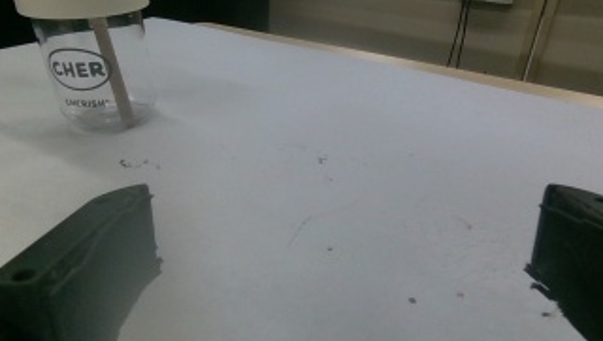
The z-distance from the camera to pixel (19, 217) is 22 cm.
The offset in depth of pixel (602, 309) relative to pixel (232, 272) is -12 cm.
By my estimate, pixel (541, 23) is 128 cm from the camera.
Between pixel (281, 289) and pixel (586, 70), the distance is 147 cm.
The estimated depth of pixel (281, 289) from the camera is 18 cm.
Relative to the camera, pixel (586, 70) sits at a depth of 127 cm.
